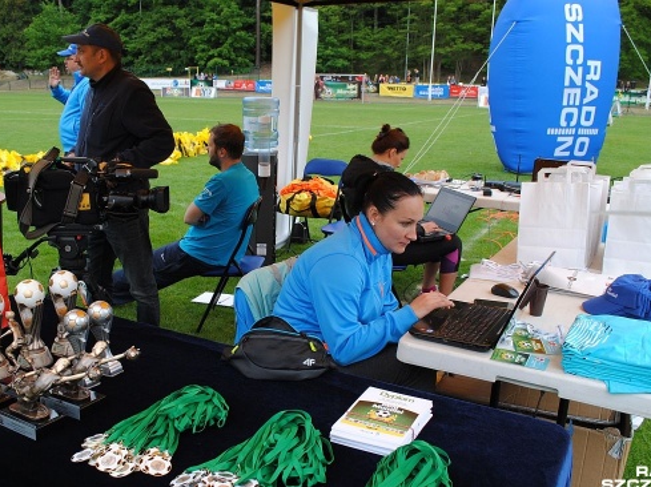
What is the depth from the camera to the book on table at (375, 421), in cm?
136.2
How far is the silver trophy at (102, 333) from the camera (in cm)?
160.3
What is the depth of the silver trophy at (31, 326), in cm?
151.5
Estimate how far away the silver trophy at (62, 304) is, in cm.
157.7
